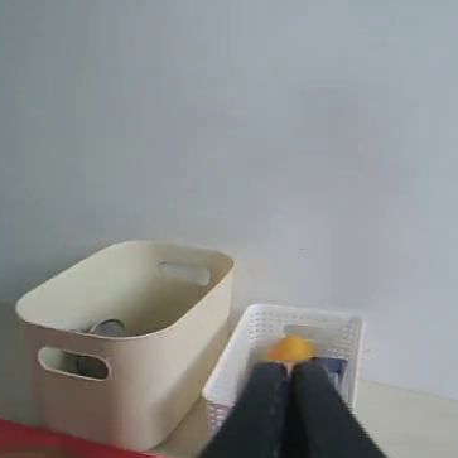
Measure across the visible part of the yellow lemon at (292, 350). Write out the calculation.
Actual size ≈ 5.4 cm
Edge pixels: (269, 350), (313, 350)
Size in pixels = 313 - 269 = 44 px
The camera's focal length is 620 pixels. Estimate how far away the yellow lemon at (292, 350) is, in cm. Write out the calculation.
Distance = focal length · actual size / size in pixels = 620 · 5.4 / 44 = 76.1 cm
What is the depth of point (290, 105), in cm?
70.6
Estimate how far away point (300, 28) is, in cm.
67.3
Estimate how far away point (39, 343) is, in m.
0.619
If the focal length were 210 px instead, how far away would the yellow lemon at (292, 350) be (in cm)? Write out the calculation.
Distance = focal length · actual size / size in pixels = 210 · 5.4 / 44 = 25.8 cm
